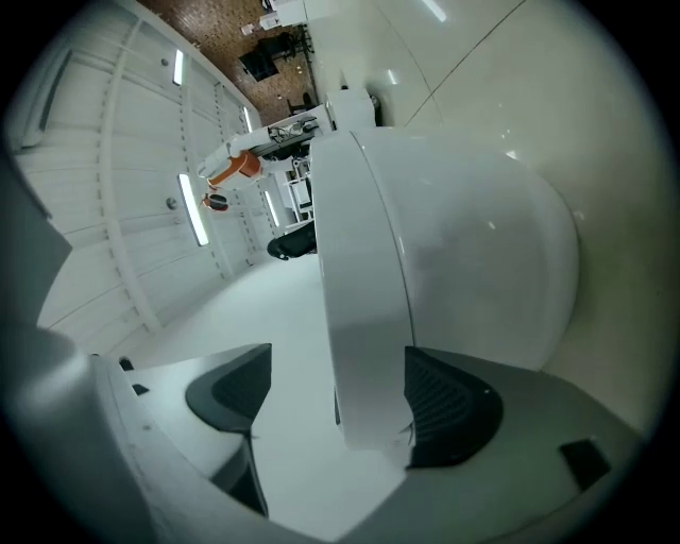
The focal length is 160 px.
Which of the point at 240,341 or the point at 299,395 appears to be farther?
the point at 240,341

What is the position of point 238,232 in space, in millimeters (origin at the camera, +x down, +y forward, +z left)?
(-887, 3488, 2333)

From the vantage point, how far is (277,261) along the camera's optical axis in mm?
2998

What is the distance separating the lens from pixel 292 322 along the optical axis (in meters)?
0.974

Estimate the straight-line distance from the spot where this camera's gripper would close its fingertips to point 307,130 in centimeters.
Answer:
114.2

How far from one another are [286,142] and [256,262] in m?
3.161

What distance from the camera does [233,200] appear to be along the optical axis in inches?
134.50

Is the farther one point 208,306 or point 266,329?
point 208,306

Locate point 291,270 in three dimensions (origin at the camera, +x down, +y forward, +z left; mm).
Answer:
(21, 2143, 595)

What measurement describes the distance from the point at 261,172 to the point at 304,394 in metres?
1.575

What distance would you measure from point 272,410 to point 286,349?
327 mm

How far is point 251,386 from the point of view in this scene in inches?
2.57

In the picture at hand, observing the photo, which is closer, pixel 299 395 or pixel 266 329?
pixel 299 395

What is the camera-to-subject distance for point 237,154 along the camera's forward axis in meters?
0.824

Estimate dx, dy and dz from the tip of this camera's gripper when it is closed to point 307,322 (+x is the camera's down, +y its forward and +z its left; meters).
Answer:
(0.273, 0.832, 0.161)

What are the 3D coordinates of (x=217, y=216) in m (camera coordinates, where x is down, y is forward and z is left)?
(-1.104, 2.832, 2.469)

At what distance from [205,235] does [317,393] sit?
2.606m

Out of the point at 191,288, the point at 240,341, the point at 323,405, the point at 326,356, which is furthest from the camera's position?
the point at 191,288

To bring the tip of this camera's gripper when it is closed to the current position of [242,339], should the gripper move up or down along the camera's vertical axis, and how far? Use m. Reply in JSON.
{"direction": "down", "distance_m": 0.407}

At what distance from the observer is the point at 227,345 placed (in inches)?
34.35

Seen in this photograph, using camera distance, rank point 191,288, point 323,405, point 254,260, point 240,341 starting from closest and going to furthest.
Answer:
point 323,405 < point 240,341 < point 191,288 < point 254,260

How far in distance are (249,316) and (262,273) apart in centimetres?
136.3

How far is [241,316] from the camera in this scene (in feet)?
4.021

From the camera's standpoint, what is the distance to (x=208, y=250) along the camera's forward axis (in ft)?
8.189

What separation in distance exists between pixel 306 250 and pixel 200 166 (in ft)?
3.687

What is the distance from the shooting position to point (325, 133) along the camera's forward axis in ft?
2.792
